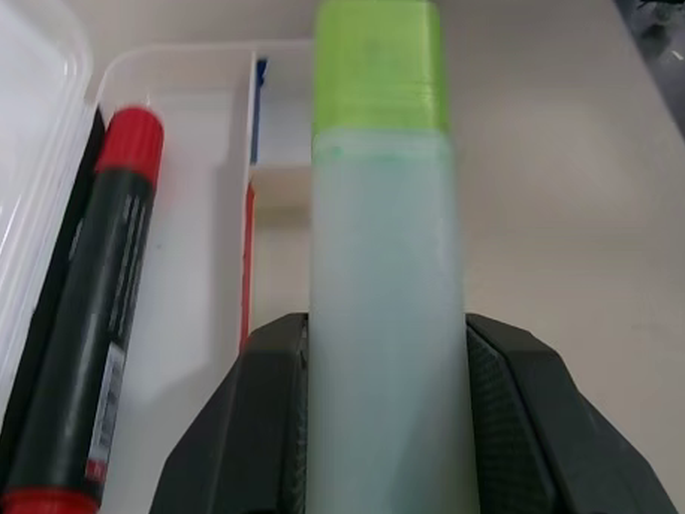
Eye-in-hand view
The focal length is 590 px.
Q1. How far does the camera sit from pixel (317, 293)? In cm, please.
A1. From the viewpoint of this photo, pixel (317, 293) is 9.2 cm away.

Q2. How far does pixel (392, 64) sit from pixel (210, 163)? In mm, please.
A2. The actual distance between pixel (210, 163) and pixel (392, 64) is close to 85 mm.

